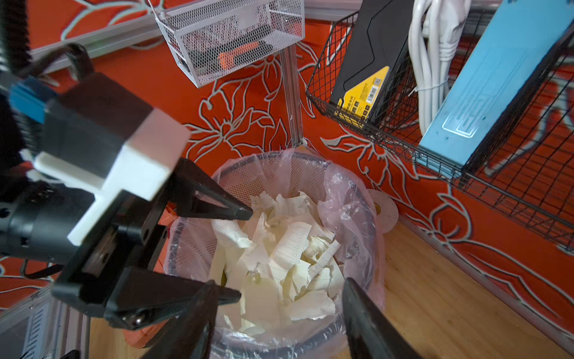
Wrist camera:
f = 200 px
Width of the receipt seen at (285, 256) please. 3.4cm
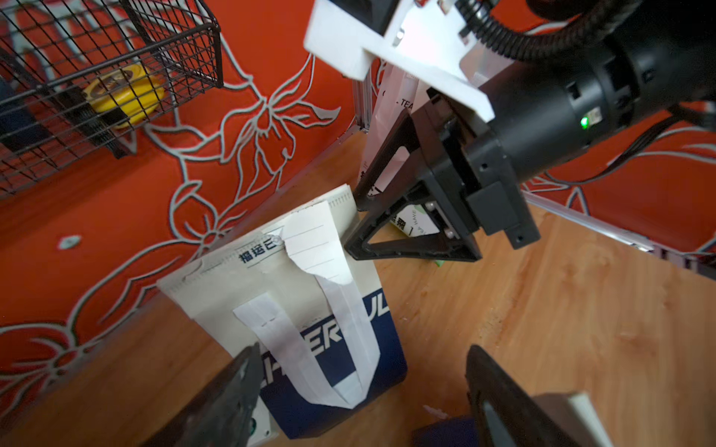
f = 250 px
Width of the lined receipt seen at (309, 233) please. 3.1cm
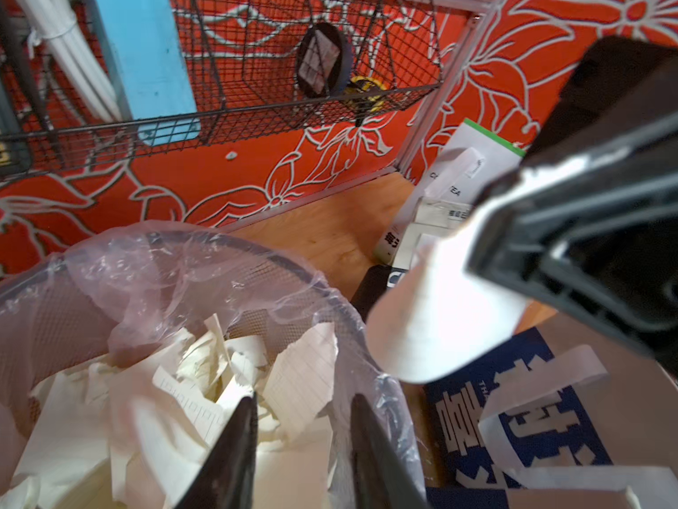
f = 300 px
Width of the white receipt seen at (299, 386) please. 4.6cm
